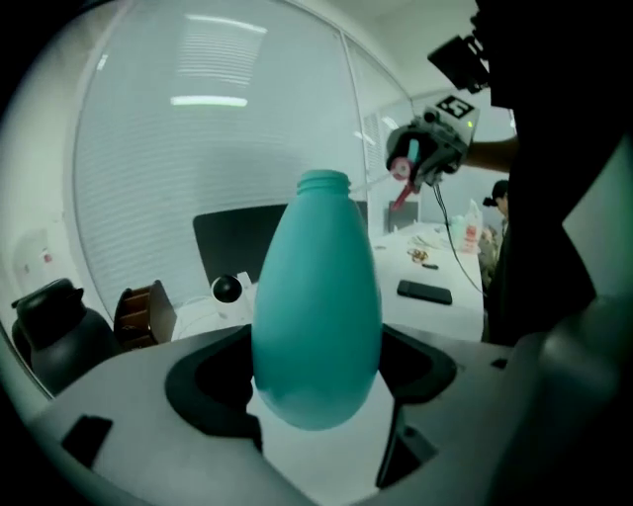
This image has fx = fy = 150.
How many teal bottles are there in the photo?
There is one teal bottle.
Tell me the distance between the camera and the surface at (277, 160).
47.9 cm
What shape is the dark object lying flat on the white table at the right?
It is a flat rectangle.
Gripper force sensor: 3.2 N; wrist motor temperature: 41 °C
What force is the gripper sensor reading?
3.2 N
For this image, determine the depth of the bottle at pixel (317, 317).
5.1 cm
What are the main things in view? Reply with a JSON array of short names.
["teal bottle", "black jug", "brown wooden object", "black monitor", "black ball-shaped object", "white table", "dark flat rectangular object", "handheld device with a square marker", "person in dark clothes", "window blinds"]
